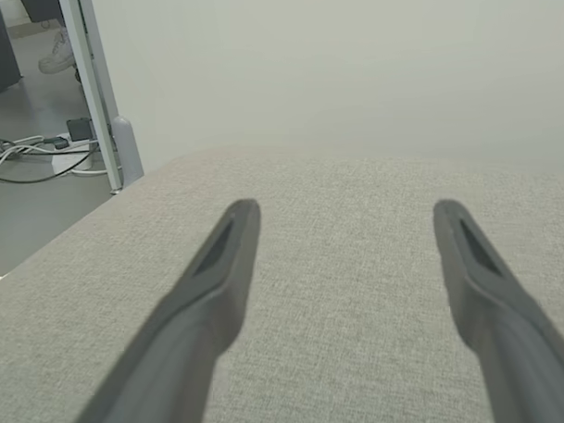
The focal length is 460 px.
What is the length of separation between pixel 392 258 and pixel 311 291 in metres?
0.060

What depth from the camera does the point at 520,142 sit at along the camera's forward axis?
664mm

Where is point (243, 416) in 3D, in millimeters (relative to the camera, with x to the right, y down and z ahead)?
(-17, 97, 225)

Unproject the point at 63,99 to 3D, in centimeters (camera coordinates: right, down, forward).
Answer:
(-78.8, -41.3, 177.6)

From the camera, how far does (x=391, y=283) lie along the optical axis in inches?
11.08

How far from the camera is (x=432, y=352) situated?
9.21 inches

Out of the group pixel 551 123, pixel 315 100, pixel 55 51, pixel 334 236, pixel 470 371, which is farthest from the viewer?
pixel 55 51

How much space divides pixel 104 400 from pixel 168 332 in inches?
0.51

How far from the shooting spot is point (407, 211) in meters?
0.350

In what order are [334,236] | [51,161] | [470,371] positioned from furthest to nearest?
[51,161]
[334,236]
[470,371]

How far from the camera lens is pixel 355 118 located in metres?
0.761

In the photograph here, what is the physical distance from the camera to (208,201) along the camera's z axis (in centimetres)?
40.9

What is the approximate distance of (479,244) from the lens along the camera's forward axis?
0.085 m

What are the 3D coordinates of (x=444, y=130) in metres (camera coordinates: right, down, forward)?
(0.266, -0.133, 0.706)

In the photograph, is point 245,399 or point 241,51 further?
point 241,51

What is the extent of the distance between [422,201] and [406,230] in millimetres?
48

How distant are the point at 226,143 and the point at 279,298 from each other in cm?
64.3

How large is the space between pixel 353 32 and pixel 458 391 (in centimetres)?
60.0

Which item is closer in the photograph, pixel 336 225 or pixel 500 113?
pixel 336 225

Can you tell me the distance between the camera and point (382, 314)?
0.261m

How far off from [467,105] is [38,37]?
8.373ft

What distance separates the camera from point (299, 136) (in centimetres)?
82.4

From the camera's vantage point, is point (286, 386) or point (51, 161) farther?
point (51, 161)
